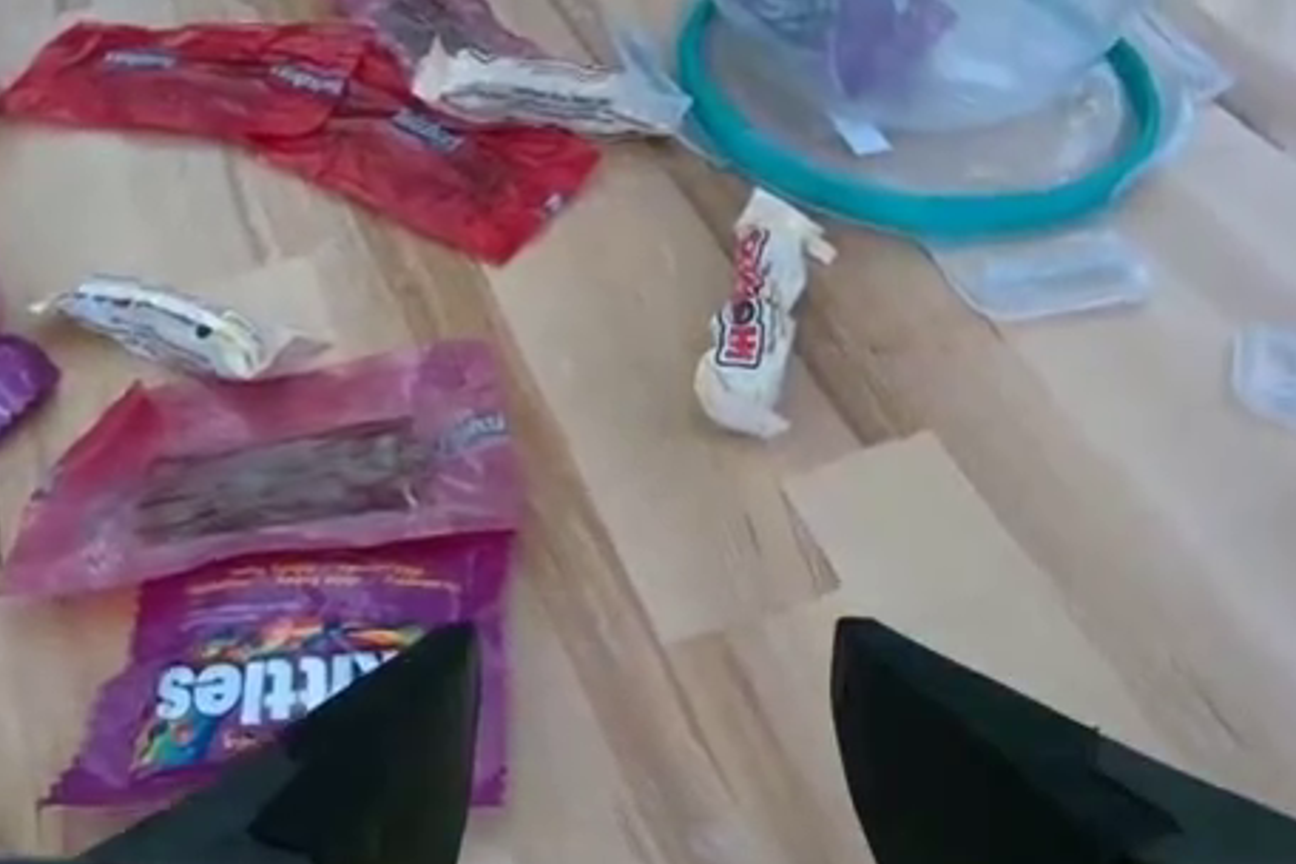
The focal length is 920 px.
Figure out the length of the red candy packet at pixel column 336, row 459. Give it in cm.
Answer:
Approx. 10.7 cm
